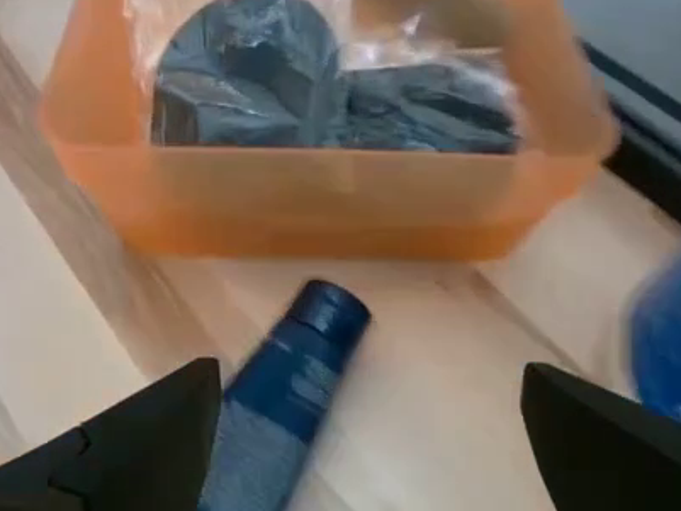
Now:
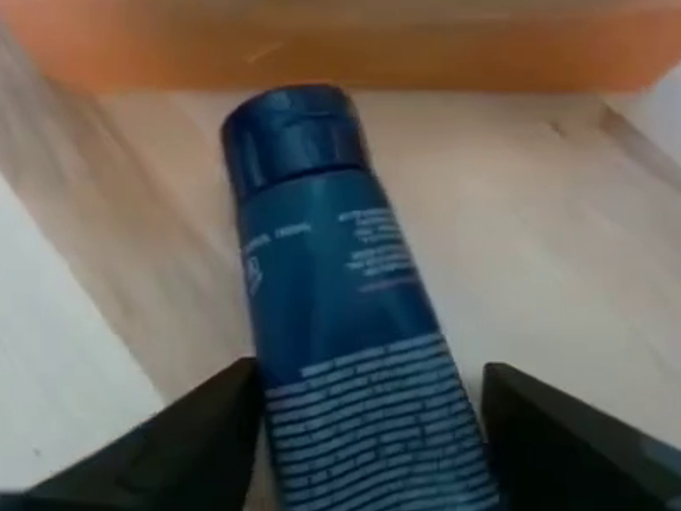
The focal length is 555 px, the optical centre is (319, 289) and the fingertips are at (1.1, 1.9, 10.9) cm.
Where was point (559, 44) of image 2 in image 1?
[436, 239]
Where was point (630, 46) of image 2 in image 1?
[476, 242]
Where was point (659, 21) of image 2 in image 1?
[489, 229]
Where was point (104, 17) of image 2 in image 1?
[170, 218]
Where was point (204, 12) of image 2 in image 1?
[229, 220]
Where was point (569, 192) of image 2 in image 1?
[444, 325]
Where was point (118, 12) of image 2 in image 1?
[180, 215]
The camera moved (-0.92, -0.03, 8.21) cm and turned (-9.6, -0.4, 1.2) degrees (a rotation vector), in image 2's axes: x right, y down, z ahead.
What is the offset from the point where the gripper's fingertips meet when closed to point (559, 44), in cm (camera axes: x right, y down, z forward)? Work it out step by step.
Match in image 1: (436, 239)
Lens distortion: small
Corrected for the turn = (436, 239) rotated by (9.6, 0.4, -1.2) degrees = (442, 140)
Parallax in x = 442 - 559 = -117 px
Pixels from centre = 442 - 319 = 123 px
Depth = (focal length × move right - pixels from centre × move ahead) / parallax = (555 × (-0.92) - 123 × 8.21) / (-117) = (-510.6 - 1009.83) / (-117) = -1520.43 / (-117) = 13.0 cm
Right of the camera = (x - centre x) × depth / focal length = (559 - 319) × 13.0 / 555 = 5.6 cm
Down from the camera = (y - centre y) × depth / focal length = (44 - 289) × 13.0 / 555 = -5.7 cm
From the fingertips = (right, down, depth) - fingertips = (5.6, -5.7, 13.0) - (1.1, 1.9, 10.9) = (4.5, -7.6, 2.1) cm
Between the fingers? no
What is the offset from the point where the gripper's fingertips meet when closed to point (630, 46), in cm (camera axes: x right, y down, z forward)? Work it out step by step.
Match in image 1: (476, 242)
Lens distortion: small
Corrected for the turn = (476, 242) rotated by (9.6, 0.4, -1.2) degrees = (483, 142)
Parallax in x = 483 - 630 = -147 px
Pixels from centre = 483 - 319 = 164 px
Depth = (focal length × move right - pixels from centre × move ahead) / parallax = (555 × (-0.92) - 164 × 8.21) / (-147) = (-510.6 - 1346.44) / (-147) = -1857.04 / (-147) = 12.6 cm
Right of the camera = (x - centre x) × depth / focal length = (630 - 319) × 12.6 / 555 = 7.1 cm
Down from the camera = (y - centre y) × depth / focal length = (46 - 289) × 12.6 / 555 = -5.5 cm
From the fingertips = (right, down, depth) - fingertips = (7.1, -5.5, 12.6) - (1.1, 1.9, 10.9) = (6.0, -7.4, 1.7) cm
Between the fingers? no
